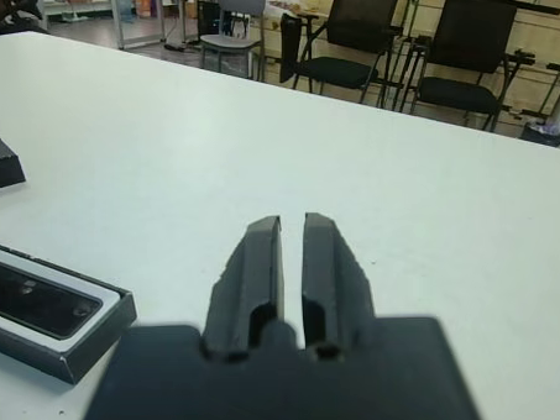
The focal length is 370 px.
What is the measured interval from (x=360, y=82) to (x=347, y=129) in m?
1.902

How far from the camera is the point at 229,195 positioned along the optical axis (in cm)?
35.6

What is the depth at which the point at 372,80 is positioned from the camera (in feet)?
8.712

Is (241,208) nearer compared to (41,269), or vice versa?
(41,269)

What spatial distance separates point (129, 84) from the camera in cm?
62.5

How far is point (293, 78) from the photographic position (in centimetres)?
273.6

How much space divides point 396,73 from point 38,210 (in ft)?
8.976

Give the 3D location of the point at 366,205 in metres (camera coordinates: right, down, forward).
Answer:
(0.087, -0.004, 0.367)

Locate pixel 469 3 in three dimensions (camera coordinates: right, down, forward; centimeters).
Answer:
(112.6, -123.0, 223.5)

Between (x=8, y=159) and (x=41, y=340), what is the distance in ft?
0.705

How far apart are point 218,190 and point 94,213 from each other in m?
0.110

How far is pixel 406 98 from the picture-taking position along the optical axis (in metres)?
2.626

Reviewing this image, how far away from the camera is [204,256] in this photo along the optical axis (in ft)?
0.906

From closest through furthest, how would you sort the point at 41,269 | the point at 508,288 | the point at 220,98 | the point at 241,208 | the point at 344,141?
1. the point at 41,269
2. the point at 508,288
3. the point at 241,208
4. the point at 344,141
5. the point at 220,98

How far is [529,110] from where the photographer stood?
2462mm

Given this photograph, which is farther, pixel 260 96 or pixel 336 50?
pixel 336 50

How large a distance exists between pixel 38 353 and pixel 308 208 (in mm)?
238

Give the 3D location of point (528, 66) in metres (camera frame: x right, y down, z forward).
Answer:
(1.587, -0.919, 2.358)

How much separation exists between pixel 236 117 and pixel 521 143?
1.466ft

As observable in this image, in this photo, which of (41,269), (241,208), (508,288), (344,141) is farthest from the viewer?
(344,141)

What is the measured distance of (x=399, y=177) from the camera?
43.1 cm

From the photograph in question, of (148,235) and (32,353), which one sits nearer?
(32,353)

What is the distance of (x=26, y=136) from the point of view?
1.385ft
